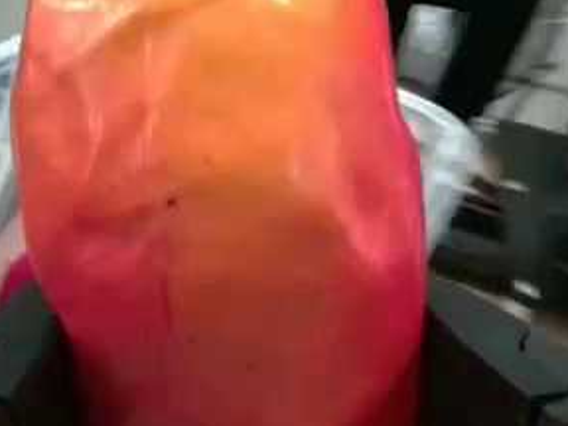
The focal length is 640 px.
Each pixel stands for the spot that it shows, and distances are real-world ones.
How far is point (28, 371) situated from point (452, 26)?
809mm

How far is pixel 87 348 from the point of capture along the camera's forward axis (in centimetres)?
7.4

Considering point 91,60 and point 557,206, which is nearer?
point 91,60

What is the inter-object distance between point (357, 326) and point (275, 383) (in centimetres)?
1.1

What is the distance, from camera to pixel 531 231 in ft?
1.48

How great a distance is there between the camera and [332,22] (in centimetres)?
7.3

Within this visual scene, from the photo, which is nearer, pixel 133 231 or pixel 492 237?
pixel 133 231

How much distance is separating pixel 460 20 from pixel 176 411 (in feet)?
2.58

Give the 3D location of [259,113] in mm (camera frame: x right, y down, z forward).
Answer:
(-3, -10, 66)

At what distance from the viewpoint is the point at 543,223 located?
0.46m

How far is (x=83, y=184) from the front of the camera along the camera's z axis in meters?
0.07

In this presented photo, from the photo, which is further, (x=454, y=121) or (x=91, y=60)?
(x=454, y=121)

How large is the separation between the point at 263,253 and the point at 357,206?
0.01 meters

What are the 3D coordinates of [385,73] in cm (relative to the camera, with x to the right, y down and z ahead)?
(1.2, -1.7, 8.0)

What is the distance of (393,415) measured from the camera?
0.08m

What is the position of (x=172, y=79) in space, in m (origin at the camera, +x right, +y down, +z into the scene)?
(-0.012, -0.014, 0.065)

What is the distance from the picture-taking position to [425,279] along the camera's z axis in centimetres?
8.5

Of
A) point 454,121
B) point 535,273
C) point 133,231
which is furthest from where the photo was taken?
point 535,273

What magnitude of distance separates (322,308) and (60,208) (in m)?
0.03

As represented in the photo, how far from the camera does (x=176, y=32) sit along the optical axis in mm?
65

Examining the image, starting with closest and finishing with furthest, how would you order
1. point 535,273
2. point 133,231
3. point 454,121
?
point 133,231, point 454,121, point 535,273

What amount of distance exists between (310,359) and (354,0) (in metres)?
0.04

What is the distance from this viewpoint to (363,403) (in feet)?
0.26
